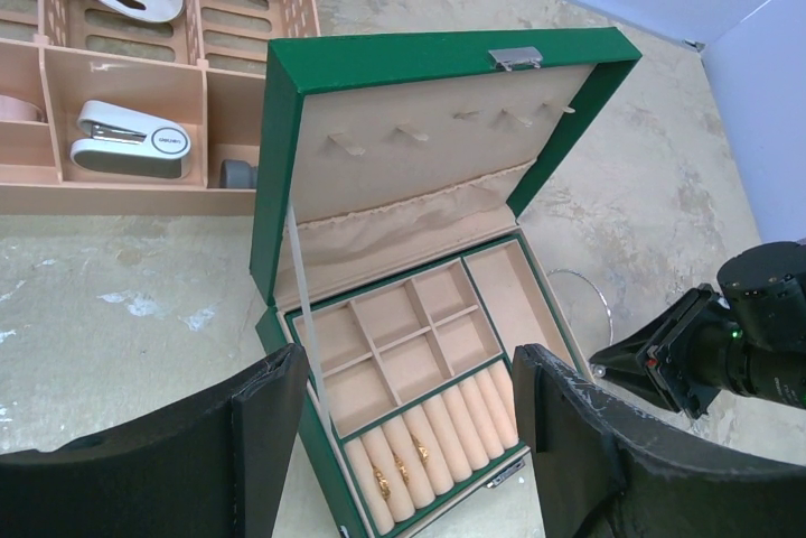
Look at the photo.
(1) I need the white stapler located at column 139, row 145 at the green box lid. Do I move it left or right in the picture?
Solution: Right.
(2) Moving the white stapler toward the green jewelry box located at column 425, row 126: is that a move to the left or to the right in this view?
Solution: Right.
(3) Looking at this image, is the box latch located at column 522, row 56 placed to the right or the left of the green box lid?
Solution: Right.
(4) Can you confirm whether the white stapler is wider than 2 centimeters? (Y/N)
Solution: Y.
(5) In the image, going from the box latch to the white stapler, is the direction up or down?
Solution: Down.
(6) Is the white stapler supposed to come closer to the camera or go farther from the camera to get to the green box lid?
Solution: Closer.
